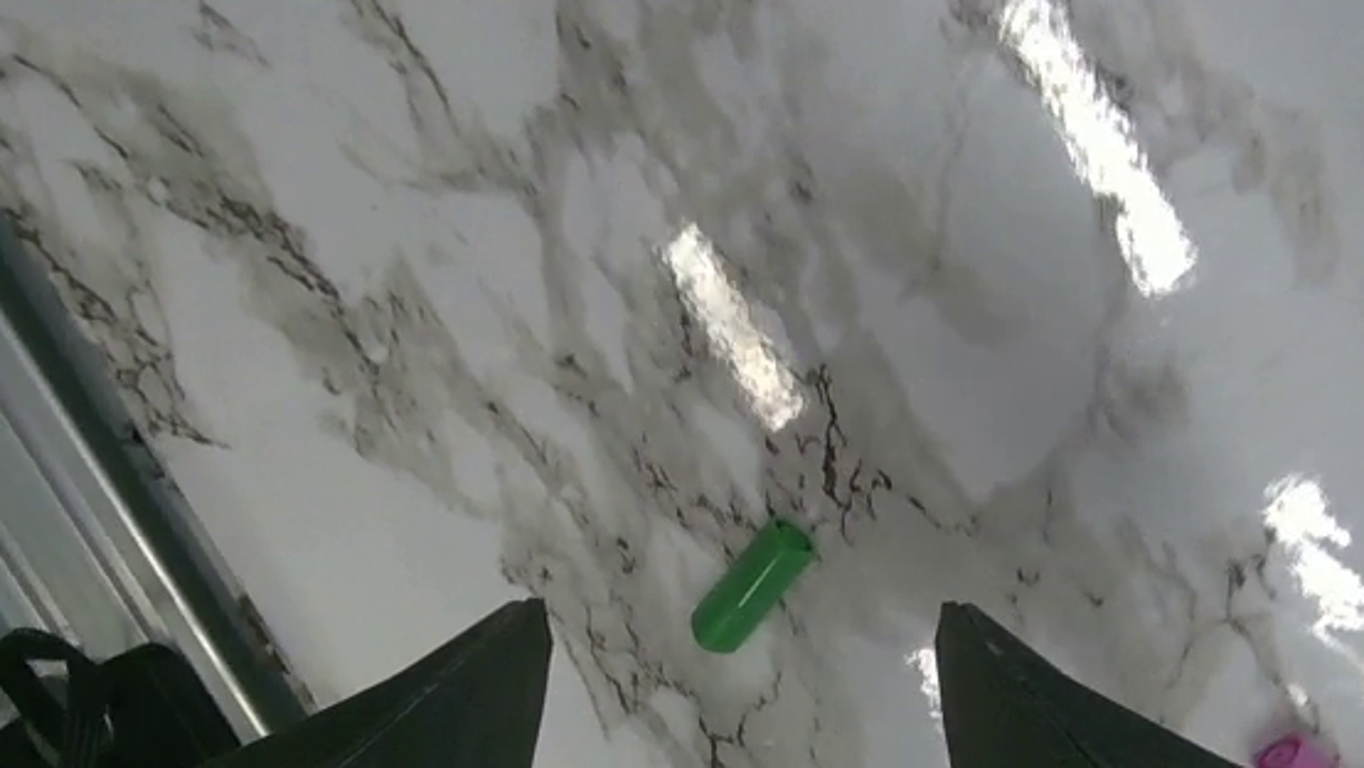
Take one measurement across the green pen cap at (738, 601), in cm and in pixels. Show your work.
True size: about 3.2 cm
Edges: (702, 643), (799, 531)
Size in the image = sqrt((799 - 702)^2 + (643 - 531)^2) = 148 px
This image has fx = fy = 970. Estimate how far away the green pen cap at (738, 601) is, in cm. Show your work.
Distance = focal length * true size / size in the image = 970 * 3.2 / 148 = 21.0 cm
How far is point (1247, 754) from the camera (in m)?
0.193
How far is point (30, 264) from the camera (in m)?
0.236
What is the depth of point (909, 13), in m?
0.176
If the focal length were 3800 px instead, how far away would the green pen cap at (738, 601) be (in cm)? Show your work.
Distance = focal length * true size / size in the image = 3800 * 3.2 / 148 = 82.2 cm
